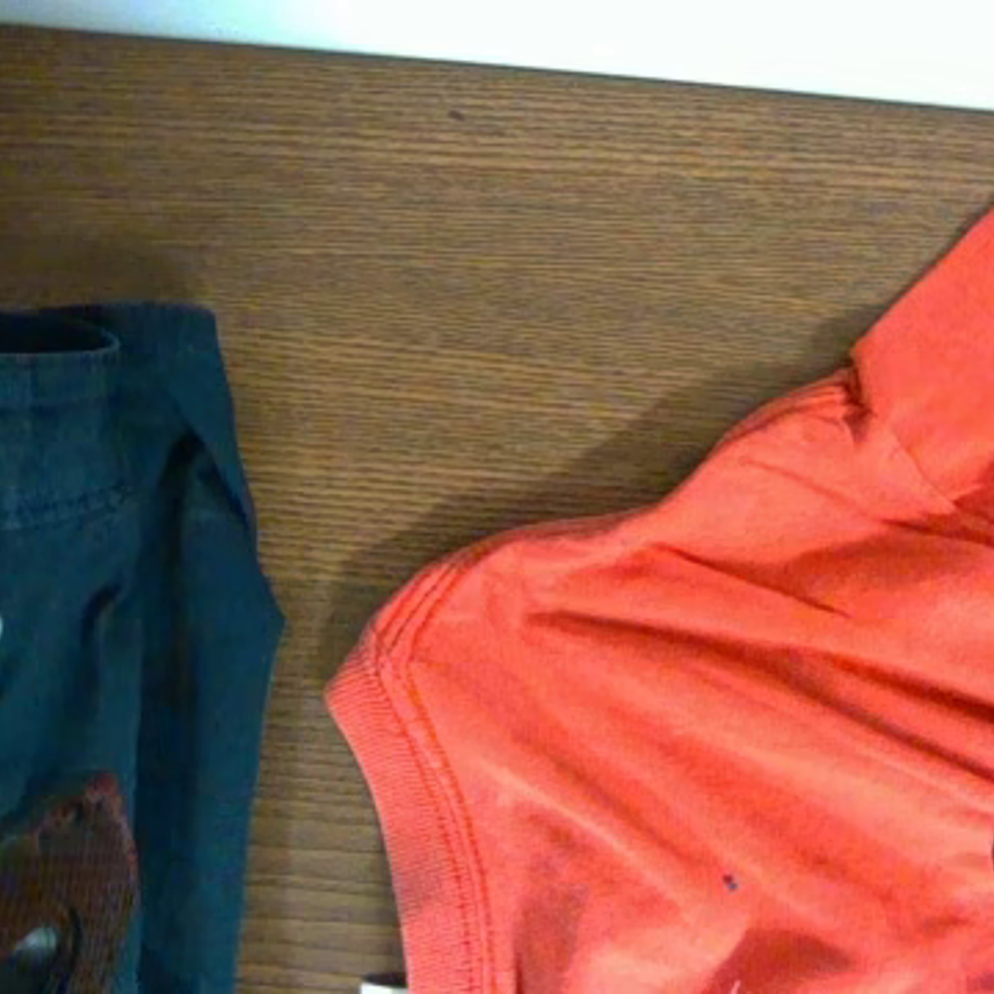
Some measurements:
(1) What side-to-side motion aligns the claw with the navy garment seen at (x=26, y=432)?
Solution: 11.4 cm left.
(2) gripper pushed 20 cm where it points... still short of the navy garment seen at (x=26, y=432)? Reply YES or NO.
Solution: NO.
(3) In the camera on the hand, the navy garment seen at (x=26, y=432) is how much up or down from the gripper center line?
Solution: 0.2 cm up.
